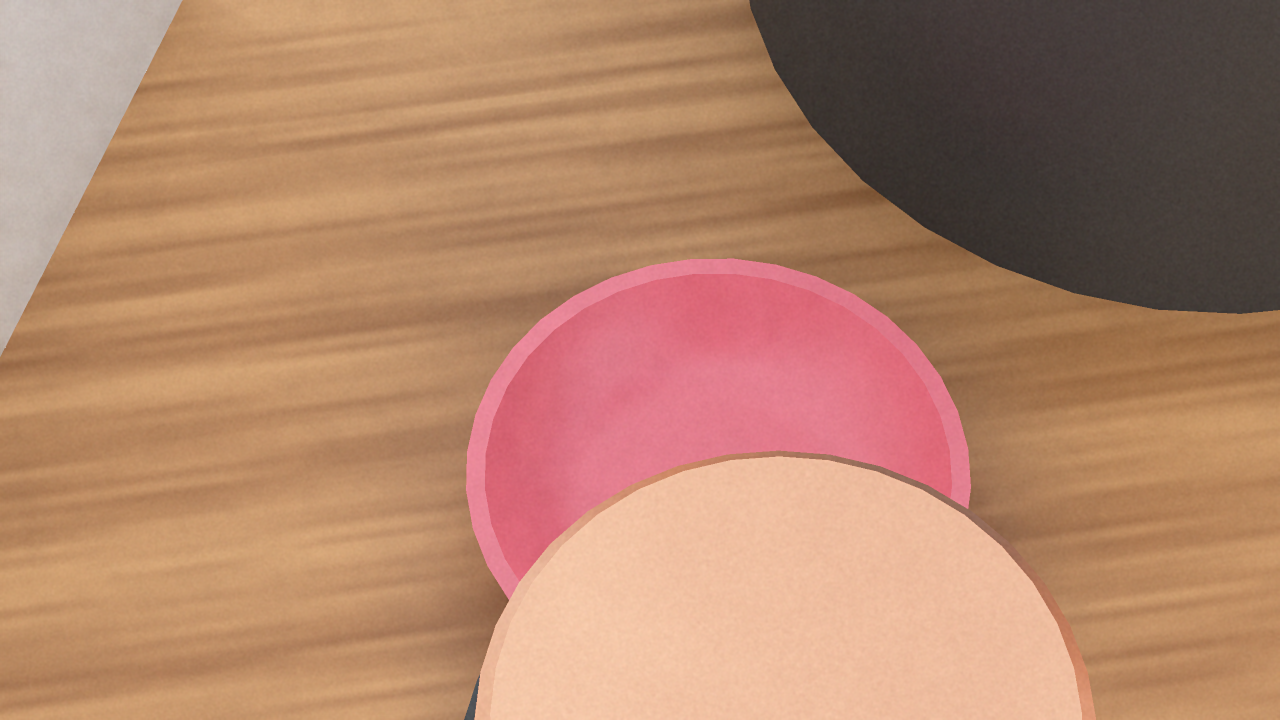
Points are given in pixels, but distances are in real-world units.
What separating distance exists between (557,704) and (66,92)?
0.191 meters

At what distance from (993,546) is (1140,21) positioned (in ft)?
0.363

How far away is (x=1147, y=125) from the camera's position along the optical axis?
1.607 ft

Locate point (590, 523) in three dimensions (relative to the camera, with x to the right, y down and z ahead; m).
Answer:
(-0.006, 0.021, 0.393)

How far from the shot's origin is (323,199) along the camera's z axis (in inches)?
21.53

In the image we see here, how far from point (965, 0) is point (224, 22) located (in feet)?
0.496

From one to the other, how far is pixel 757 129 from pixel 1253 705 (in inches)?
5.37

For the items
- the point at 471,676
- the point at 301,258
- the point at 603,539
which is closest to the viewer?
the point at 603,539

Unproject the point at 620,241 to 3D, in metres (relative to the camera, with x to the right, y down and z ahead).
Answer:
(-0.003, -0.021, 0.542)

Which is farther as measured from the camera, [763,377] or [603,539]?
[763,377]

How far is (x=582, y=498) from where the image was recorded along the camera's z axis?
0.511m

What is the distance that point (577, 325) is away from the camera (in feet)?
1.687

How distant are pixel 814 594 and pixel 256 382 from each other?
0.545 feet

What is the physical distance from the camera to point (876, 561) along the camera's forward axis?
1.282ft

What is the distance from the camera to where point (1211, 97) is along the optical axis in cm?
48.0

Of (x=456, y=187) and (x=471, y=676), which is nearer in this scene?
(x=471, y=676)

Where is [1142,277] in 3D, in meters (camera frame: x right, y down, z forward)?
(0.085, -0.014, 0.528)

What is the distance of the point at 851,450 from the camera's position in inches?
20.29

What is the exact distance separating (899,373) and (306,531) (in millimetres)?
101

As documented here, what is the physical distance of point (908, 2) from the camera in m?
0.497

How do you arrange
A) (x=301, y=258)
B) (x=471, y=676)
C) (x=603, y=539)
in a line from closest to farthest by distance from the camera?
(x=603, y=539) → (x=471, y=676) → (x=301, y=258)

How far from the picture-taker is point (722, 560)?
0.391 metres
